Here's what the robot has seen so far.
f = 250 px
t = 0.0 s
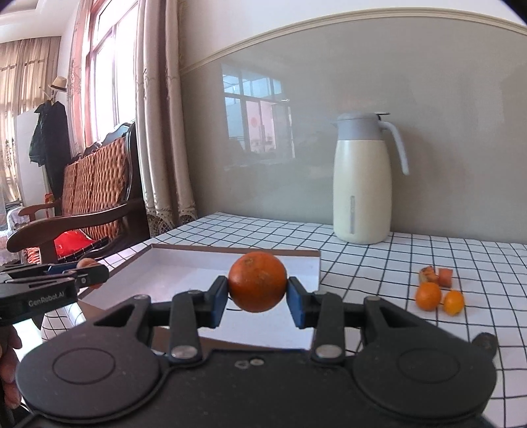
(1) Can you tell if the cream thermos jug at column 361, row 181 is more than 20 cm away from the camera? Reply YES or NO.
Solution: YES
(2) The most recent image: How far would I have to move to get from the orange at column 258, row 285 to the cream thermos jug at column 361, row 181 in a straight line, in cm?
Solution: about 40.4 cm
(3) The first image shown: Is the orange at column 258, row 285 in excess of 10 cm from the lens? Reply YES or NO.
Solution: YES
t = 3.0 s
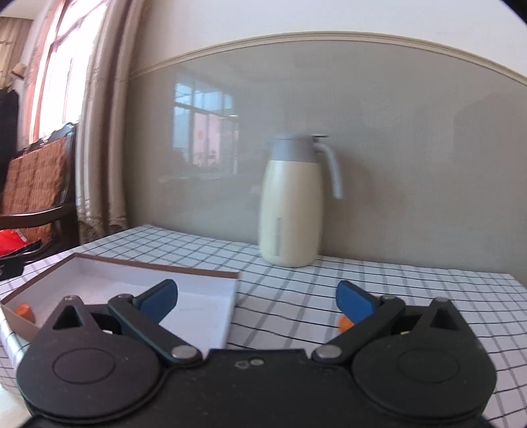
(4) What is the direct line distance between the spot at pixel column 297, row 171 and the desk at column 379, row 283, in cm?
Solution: about 27.7 cm
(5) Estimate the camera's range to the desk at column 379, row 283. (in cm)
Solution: about 43.7 cm
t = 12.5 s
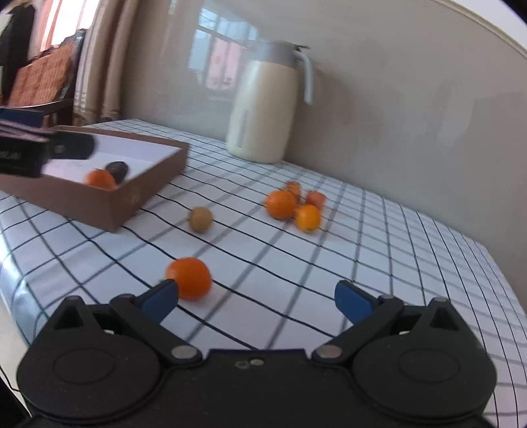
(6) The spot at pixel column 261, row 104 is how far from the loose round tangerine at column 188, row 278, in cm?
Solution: about 41.5 cm
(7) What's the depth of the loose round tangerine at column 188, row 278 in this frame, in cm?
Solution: about 14.9 cm
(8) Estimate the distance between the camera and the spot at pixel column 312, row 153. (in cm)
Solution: about 56.6 cm
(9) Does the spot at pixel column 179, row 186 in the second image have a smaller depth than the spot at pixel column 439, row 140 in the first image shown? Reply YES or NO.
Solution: NO
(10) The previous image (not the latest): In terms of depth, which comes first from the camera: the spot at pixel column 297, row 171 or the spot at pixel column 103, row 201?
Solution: the spot at pixel column 297, row 171
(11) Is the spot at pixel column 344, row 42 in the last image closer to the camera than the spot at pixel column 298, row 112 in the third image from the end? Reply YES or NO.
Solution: YES
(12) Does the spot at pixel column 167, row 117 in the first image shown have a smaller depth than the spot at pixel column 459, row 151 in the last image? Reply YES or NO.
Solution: NO
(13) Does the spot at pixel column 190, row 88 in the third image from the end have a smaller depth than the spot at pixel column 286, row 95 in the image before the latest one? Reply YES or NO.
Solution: NO
